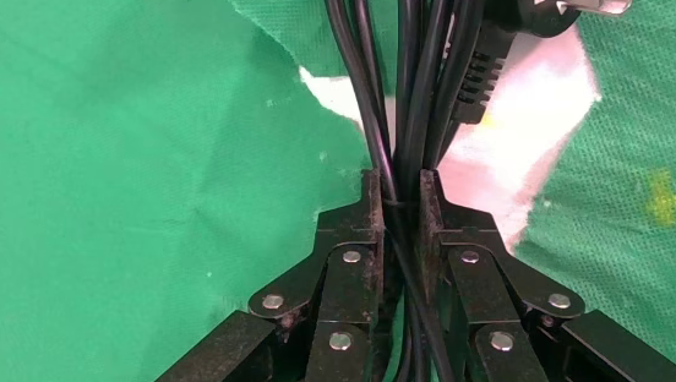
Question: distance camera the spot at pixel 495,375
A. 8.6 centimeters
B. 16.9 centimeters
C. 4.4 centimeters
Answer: A.

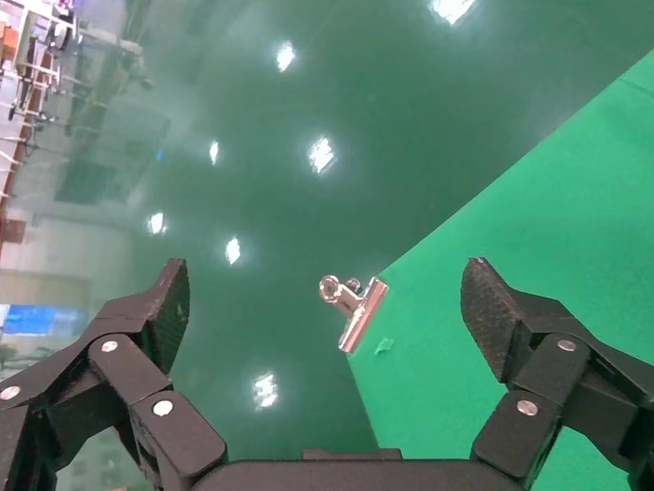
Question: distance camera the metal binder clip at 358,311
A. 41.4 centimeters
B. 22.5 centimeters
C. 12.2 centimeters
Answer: A.

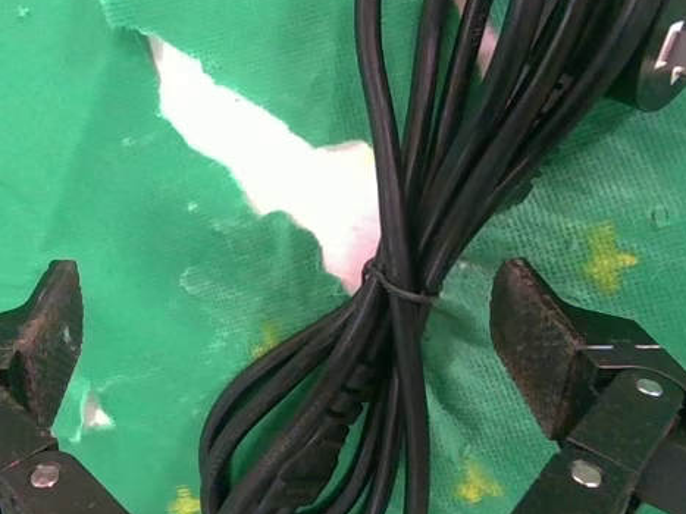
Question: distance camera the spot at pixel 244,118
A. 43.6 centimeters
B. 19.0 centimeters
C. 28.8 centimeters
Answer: B.

